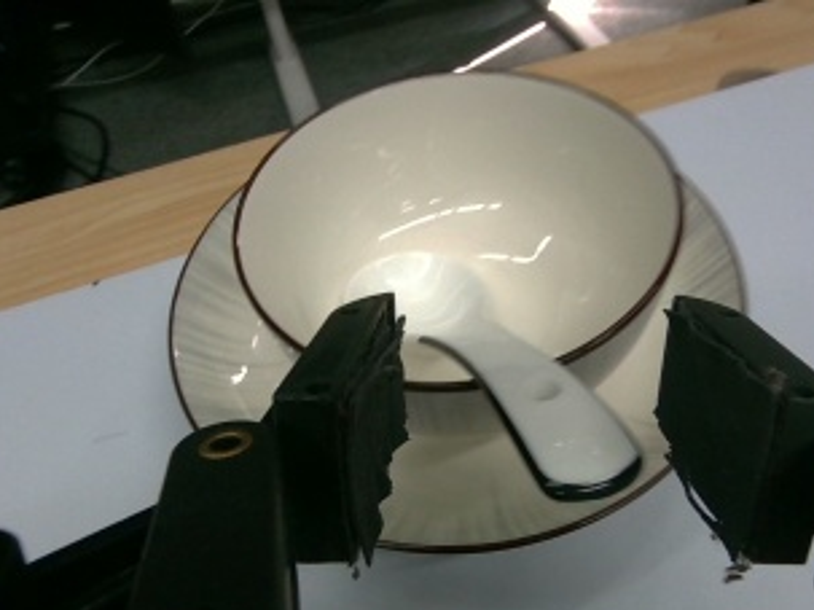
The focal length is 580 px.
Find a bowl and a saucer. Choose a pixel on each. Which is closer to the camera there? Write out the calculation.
Bowl: at (487, 170), depth ≈ 19.2 cm
Saucer: at (468, 503), depth ≈ 15.2 cm
Compare the depths: 15.2 < 19.2
Answer: saucer
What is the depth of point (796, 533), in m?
0.077
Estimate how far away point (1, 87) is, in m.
1.174
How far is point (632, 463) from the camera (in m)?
0.084
